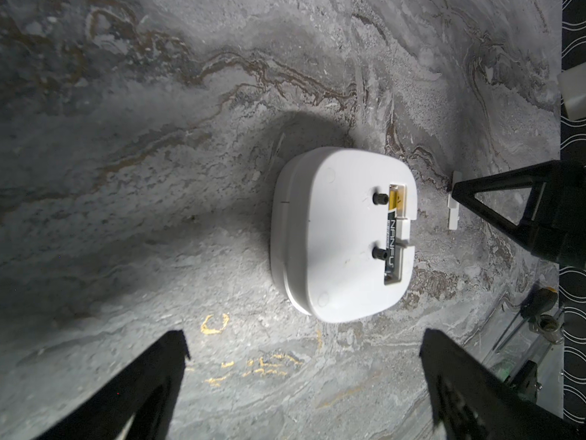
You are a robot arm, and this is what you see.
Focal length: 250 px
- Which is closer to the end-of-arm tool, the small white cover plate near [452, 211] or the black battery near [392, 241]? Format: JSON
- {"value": "black battery"}
